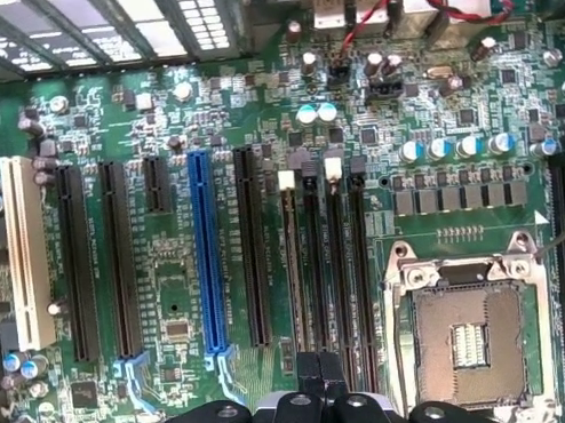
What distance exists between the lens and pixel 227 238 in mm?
209

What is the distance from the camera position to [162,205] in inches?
7.88

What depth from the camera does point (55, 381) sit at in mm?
208

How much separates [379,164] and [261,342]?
3.82 inches

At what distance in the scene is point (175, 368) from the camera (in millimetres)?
207

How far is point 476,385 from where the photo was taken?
20.2cm

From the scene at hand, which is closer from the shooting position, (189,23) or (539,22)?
(189,23)

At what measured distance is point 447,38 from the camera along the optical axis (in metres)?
0.20

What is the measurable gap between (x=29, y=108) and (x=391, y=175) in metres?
0.17

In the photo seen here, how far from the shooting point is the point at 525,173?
8.17 inches

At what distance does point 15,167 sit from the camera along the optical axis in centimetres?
19.6

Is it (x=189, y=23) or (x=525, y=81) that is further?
(x=525, y=81)

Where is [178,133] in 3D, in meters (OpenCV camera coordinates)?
(-0.048, -0.036, 0.211)

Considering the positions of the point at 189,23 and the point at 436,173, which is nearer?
the point at 189,23

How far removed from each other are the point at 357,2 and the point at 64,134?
0.14 metres

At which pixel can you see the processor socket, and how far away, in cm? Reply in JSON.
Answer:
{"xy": [472, 336], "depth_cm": 20.4}

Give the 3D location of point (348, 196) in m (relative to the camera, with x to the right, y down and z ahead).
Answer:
(0.030, -0.007, 0.206)

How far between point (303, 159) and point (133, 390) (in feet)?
0.41
